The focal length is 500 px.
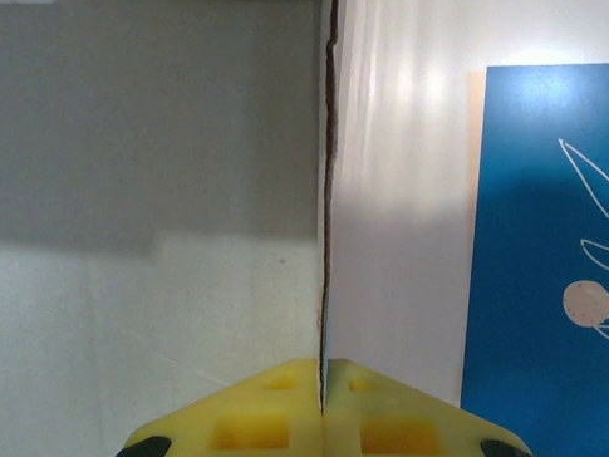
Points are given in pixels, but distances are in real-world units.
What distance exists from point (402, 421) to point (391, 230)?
1.217 feet

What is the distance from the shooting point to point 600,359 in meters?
0.375

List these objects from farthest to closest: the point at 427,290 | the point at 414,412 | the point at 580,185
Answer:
the point at 427,290 → the point at 580,185 → the point at 414,412

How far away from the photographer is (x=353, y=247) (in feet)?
1.475

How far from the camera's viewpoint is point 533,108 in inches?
15.55

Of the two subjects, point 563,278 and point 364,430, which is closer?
point 364,430

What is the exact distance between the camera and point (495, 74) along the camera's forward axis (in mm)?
406

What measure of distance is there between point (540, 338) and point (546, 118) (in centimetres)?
17.7

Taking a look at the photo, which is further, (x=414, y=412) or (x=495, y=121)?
(x=495, y=121)

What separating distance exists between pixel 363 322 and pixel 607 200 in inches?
8.74

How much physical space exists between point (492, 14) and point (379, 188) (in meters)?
0.177

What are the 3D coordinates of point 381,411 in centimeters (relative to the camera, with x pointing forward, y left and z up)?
(7.5, -1.2, -2.7)

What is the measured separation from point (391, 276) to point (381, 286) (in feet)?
0.042

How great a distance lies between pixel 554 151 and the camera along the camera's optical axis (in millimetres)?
389

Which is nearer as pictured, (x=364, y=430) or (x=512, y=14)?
(x=364, y=430)

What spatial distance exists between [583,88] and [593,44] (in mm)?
36

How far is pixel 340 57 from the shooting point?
457mm

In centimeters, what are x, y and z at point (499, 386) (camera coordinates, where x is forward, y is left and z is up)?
(40.2, -15.9, -12.8)

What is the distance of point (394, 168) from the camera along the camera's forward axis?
0.437 metres

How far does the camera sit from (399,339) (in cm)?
43.3

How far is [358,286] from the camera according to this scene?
0.448 metres

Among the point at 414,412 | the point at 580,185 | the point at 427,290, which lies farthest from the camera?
the point at 427,290

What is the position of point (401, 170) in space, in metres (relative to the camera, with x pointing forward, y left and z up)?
(0.435, -0.086, 0.052)
